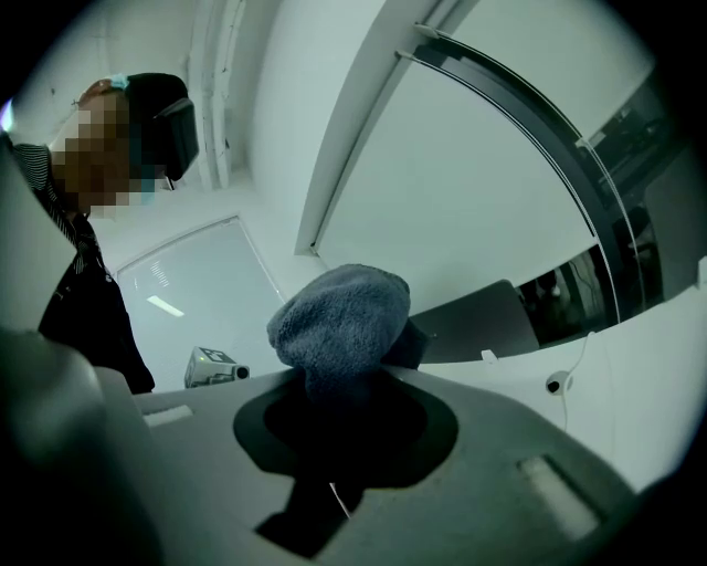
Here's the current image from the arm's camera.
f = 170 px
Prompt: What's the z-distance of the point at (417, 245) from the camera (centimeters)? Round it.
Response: ~63 cm.

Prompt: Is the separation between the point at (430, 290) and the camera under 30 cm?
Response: Nope.

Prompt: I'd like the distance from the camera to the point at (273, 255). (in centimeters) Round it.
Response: ~117 cm.

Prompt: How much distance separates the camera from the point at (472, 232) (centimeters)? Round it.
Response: ~46 cm.

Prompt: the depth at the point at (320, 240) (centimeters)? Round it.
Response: ~114 cm.

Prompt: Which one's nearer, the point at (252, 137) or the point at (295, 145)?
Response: The point at (295, 145).

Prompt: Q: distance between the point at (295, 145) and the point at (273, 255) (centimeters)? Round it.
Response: ~77 cm.

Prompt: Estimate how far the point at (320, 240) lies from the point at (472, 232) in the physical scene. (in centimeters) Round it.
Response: ~92 cm.

